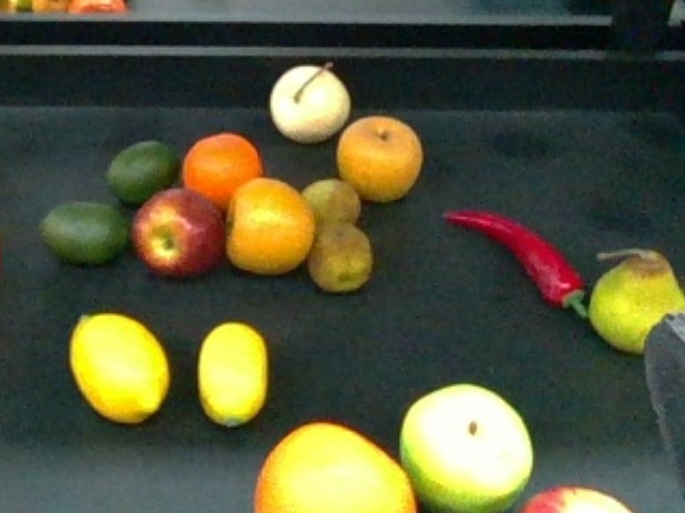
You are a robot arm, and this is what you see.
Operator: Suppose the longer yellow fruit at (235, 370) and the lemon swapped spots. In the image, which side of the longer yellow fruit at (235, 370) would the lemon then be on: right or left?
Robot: right
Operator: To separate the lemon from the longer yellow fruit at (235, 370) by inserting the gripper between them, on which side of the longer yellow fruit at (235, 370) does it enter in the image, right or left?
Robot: left
